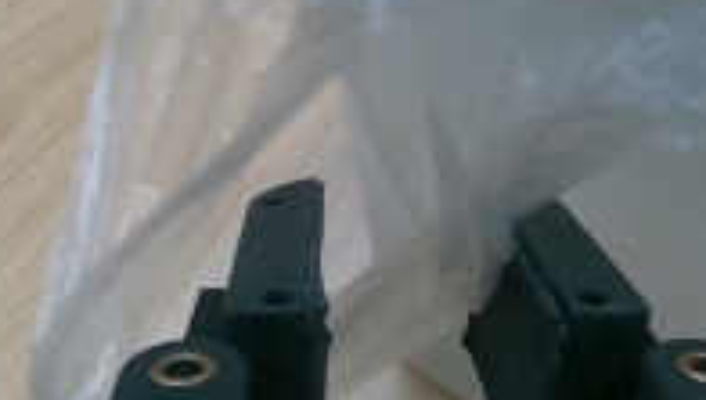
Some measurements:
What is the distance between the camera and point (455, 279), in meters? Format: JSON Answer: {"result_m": 0.103}
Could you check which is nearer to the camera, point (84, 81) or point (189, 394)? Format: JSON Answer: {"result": "point (189, 394)"}
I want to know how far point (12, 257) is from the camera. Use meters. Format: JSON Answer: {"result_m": 0.250}
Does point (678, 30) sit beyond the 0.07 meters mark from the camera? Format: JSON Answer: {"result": true}
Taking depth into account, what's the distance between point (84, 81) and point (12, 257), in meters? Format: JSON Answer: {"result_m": 0.084}
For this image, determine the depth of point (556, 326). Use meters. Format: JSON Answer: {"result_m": 0.080}
